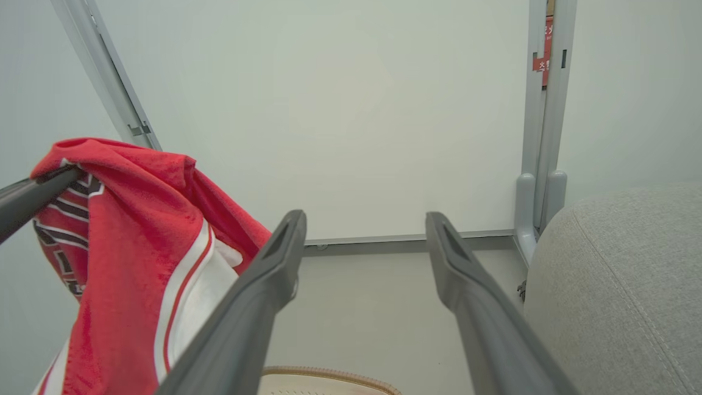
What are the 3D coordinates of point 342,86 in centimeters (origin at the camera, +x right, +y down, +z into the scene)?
(-1.8, -25.2, 67.9)

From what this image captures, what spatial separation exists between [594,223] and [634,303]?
4.90 inches

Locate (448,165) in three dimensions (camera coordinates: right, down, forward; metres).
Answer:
(0.237, -0.076, 0.717)

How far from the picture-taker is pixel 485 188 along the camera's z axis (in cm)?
72.7

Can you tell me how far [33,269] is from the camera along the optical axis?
20.82 inches

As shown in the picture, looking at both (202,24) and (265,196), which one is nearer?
(202,24)

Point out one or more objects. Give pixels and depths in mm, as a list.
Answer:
- jersey (130, 220): 200 mm

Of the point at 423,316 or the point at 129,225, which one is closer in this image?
the point at 129,225

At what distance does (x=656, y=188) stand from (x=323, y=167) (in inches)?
24.82

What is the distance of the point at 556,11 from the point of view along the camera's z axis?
53.9cm

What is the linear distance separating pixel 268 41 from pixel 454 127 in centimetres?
46.3

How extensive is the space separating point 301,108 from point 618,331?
678mm

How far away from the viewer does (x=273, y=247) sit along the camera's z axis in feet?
0.308

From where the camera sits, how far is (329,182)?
80.3cm

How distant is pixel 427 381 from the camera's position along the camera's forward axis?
1.812 feet

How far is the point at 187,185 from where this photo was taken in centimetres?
23.5

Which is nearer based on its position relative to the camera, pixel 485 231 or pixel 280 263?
pixel 280 263

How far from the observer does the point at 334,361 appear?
2.070ft
